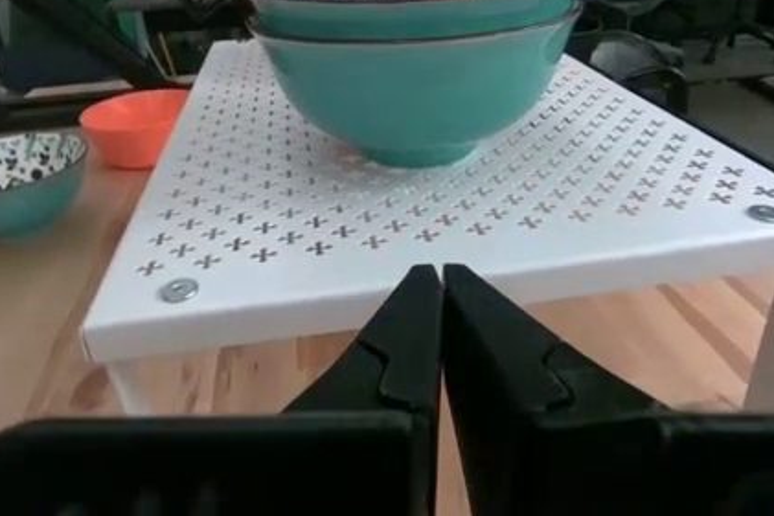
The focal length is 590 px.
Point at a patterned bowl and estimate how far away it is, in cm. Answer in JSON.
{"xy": [410, 96], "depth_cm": 17.5}
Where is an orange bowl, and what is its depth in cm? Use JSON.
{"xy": [133, 111], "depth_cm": 63.4}
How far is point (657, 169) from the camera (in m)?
0.21
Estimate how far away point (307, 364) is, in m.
0.33
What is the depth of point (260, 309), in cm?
15.2
